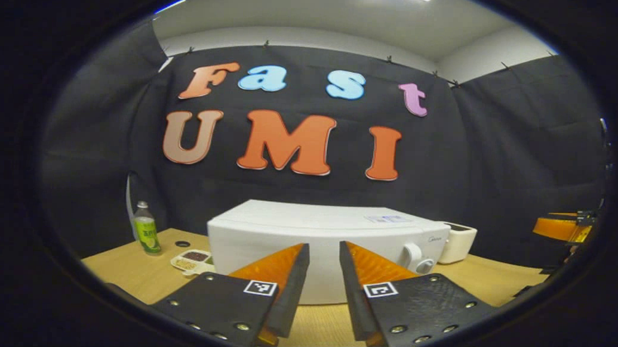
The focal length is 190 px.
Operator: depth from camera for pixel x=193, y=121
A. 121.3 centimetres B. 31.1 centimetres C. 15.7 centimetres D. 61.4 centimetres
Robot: D
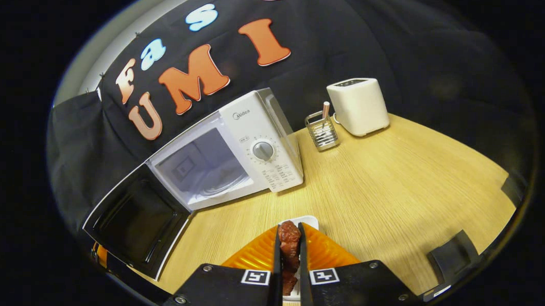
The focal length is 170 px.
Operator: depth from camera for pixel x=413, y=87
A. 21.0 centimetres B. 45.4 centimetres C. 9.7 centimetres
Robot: B
